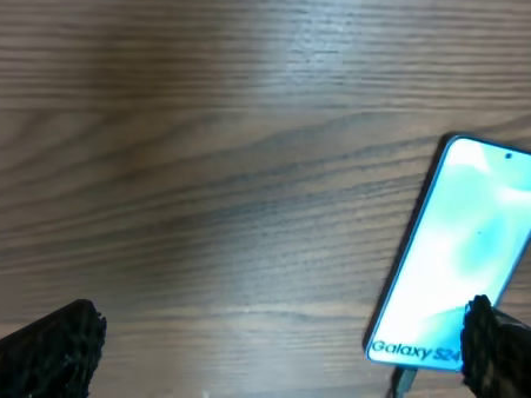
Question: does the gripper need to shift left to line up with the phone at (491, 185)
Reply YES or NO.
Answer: NO

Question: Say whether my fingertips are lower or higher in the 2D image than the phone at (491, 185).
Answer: lower

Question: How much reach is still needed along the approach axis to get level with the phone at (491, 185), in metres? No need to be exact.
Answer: 0.13 metres

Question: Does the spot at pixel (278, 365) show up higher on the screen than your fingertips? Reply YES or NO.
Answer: NO

